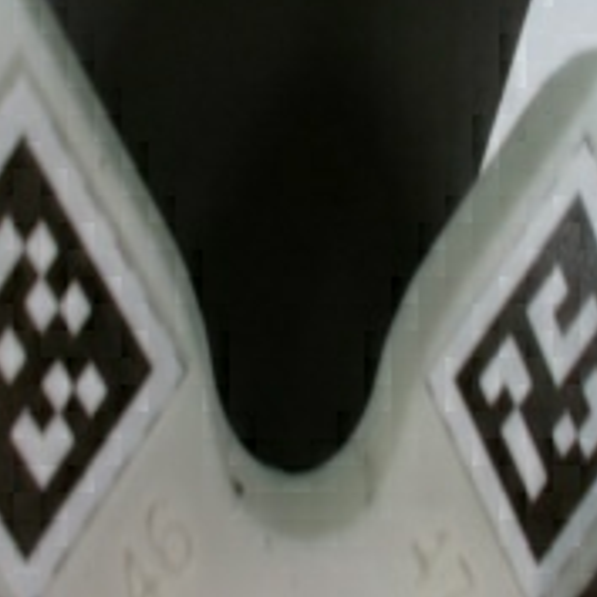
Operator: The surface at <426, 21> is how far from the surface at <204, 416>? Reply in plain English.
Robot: It's about 6.5 centimeters.
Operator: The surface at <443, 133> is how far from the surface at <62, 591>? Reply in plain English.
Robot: It's about 7.9 centimeters.
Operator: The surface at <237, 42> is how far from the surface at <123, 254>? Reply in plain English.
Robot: It's about 4.8 centimeters.
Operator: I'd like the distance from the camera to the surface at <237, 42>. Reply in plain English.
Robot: 9.7 centimeters.
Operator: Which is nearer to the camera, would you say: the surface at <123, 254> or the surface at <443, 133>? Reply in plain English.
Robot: The closer one is the surface at <123, 254>.
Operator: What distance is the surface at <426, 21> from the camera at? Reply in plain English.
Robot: 10.1 centimeters, roughly.
